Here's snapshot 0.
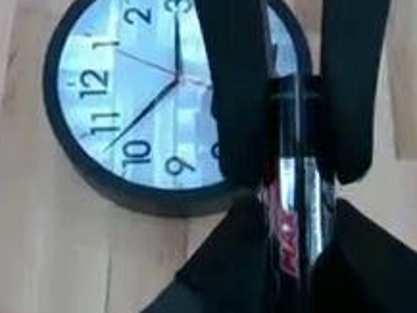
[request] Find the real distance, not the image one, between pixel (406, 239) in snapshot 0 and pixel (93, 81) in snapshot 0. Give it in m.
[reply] about 0.276 m
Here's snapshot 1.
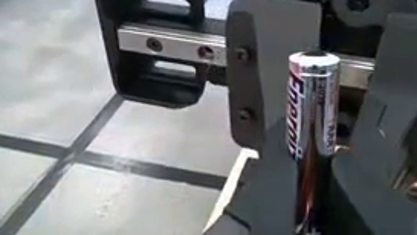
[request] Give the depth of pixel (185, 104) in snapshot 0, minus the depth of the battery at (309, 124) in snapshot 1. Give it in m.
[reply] 0.379 m
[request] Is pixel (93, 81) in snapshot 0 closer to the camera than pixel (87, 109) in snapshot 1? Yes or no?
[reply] yes
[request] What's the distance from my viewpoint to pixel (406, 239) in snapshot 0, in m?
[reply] about 0.489 m
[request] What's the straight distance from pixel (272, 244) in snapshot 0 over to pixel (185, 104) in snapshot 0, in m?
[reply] about 0.394 m
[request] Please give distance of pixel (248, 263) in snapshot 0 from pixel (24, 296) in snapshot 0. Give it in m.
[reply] about 0.437 m
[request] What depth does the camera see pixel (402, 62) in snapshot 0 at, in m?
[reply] about 0.537 m
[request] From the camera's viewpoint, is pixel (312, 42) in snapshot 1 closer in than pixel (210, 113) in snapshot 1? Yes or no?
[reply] yes
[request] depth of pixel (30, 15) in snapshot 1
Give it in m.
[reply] about 2.990 m
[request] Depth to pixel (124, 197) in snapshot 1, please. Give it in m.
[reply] about 1.728 m
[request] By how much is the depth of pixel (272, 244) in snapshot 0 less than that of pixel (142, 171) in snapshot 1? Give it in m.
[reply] 1.739 m
